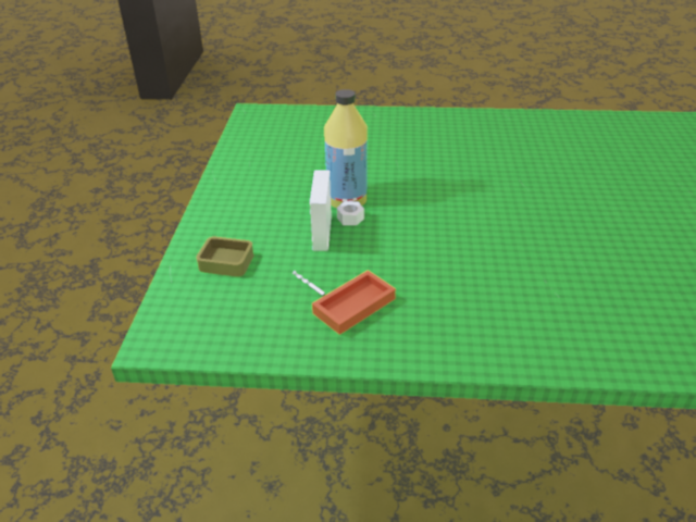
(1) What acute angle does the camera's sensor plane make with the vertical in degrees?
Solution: 38
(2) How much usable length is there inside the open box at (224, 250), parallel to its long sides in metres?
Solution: 0.063
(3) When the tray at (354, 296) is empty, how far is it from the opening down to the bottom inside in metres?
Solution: 0.012
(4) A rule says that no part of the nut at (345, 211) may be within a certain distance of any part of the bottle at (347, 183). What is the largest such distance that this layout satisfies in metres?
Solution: 0.007
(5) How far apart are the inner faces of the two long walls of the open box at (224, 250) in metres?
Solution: 0.051
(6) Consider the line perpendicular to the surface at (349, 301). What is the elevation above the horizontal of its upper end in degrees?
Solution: 90
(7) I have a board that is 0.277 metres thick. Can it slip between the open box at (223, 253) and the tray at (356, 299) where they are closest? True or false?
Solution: False
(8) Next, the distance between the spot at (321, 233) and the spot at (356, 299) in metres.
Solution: 0.135
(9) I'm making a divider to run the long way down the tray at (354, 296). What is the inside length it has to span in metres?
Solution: 0.092
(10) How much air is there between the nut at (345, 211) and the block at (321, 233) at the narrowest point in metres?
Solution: 0.011
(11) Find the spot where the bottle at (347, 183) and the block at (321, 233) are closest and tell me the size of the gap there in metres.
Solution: 0.027
